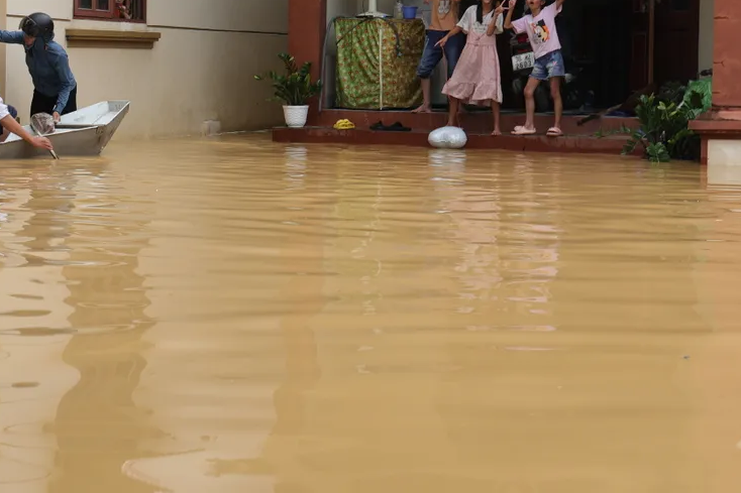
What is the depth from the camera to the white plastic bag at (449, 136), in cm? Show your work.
Opposite edges: (428, 136), (467, 138)
Physical span across the line of sight ~ 36.7 cm
Span in the image = sqrt((467 - 428)**2 + (138 - 136)**2) = 39 px
Focal length ~ 1450 px
Depth = focal length * physical span / span in the image = 1450 * 36.7 / 39 = 1364.5 cm
